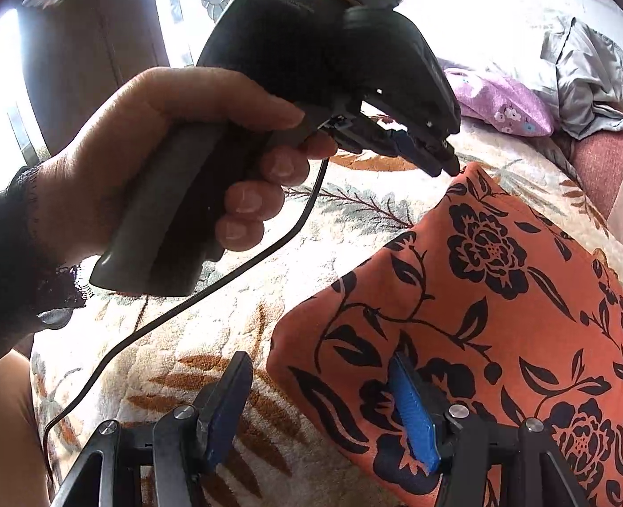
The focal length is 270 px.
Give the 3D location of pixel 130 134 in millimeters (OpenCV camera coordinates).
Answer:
(-59, -42, 70)

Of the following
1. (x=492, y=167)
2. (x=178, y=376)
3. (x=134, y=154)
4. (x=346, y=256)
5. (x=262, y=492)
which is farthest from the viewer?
(x=492, y=167)

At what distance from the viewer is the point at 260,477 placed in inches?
4.03

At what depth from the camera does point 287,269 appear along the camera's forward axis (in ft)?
0.66

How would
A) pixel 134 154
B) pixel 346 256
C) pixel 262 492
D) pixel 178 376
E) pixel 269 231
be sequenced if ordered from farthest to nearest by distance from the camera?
pixel 269 231
pixel 346 256
pixel 178 376
pixel 262 492
pixel 134 154

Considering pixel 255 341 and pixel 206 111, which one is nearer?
pixel 206 111

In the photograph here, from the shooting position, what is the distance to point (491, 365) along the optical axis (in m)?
0.11

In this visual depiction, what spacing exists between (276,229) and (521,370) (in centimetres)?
20.9

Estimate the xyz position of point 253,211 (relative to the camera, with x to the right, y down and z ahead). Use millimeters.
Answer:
(-21, -16, 98)

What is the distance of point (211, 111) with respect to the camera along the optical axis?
0.08m

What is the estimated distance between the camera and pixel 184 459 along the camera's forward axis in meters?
0.05

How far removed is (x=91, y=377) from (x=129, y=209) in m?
0.17

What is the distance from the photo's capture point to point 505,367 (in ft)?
0.36

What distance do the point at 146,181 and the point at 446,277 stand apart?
0.16 m

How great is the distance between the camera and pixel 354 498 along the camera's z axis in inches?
3.71

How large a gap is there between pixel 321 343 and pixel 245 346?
0.06 metres

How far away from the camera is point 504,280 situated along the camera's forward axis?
144 mm

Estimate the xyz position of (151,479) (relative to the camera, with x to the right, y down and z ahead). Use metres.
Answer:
(-0.090, 0.119, 0.092)

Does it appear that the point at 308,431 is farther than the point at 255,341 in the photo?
No

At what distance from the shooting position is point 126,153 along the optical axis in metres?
0.07

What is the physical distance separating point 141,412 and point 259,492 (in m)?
0.09

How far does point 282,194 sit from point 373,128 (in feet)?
0.29

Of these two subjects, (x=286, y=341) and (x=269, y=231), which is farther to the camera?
(x=269, y=231)
